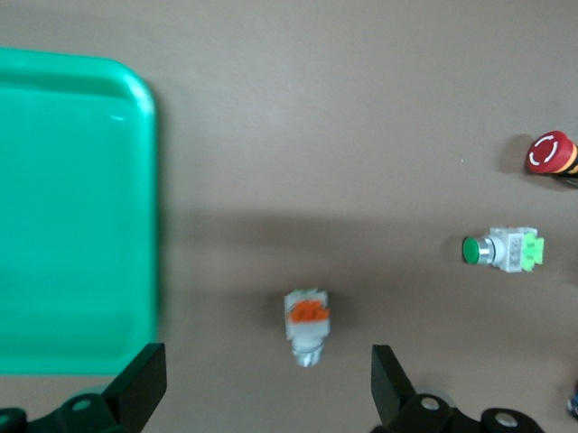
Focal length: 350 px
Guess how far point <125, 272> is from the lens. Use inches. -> 12.7in
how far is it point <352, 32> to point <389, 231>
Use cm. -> 17.8cm
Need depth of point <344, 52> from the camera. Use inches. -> 11.6in
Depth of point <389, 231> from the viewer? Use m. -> 0.332m
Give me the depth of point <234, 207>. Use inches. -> 12.5in
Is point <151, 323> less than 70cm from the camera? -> Yes
